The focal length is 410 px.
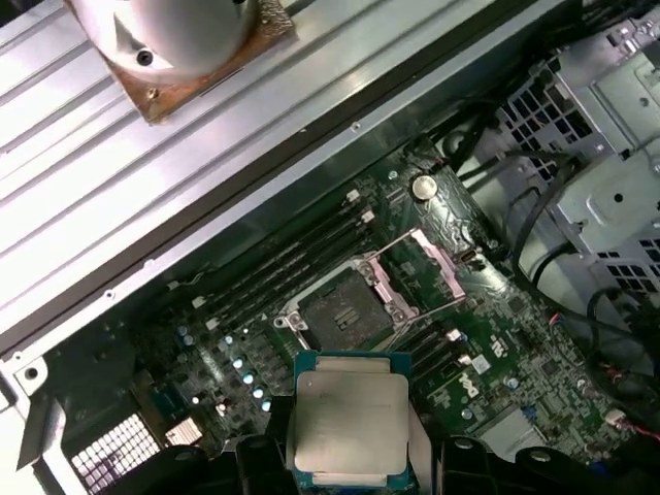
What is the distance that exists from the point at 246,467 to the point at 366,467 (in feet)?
0.23

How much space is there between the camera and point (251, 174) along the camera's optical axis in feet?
0.61

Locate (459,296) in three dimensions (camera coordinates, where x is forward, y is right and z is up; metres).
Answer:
(0.334, 0.107, -0.037)

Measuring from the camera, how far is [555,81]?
0.27 meters

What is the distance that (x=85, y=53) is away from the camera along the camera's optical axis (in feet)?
1.21

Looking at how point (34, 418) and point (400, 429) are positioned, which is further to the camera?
point (34, 418)

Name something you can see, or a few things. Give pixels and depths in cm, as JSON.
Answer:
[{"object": "motherboard socket", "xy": [339, 317], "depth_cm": 33.2}, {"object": "cpu", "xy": [350, 418], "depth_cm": 15.2}, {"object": "round metal cooler", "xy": [170, 42], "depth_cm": 31.4}]

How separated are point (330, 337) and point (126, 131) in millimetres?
257

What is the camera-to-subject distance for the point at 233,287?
1.091 feet

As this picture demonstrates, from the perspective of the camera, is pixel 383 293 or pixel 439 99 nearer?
pixel 439 99

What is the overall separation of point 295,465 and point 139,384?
0.20 meters

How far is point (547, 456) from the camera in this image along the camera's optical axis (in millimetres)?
104

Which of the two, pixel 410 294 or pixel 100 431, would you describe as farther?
pixel 410 294

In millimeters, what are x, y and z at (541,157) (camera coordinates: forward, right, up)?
(326, 172, 76)

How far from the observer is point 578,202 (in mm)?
258

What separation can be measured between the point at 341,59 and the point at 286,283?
0.681ft

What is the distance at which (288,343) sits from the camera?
1.090 feet

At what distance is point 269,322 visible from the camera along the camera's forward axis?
13.11 inches
